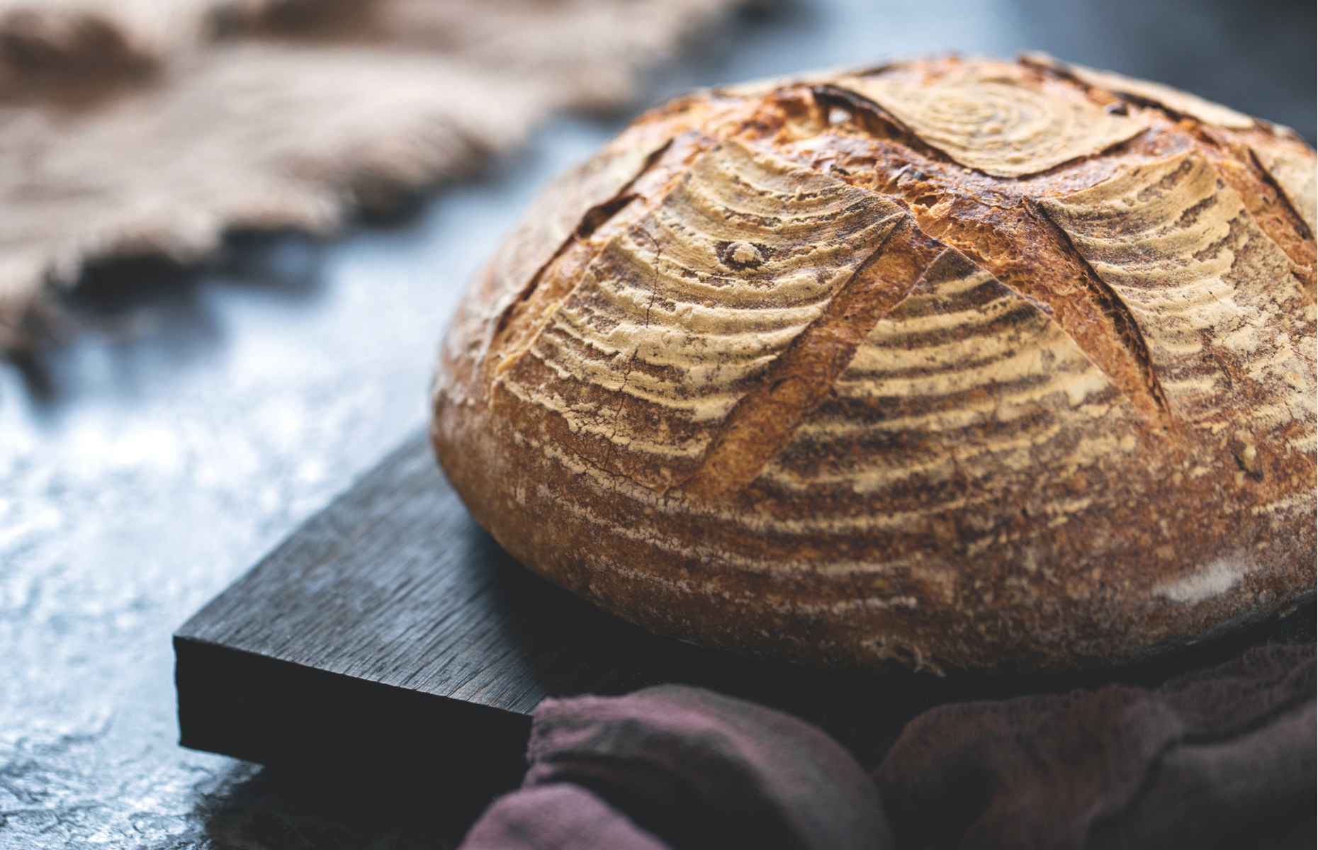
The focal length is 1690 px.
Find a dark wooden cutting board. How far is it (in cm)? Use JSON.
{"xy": [482, 649], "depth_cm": 44.5}
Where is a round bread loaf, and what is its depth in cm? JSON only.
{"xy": [907, 372], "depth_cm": 40.2}
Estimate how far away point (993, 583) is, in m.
0.396
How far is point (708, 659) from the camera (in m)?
0.429
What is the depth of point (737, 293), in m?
0.422
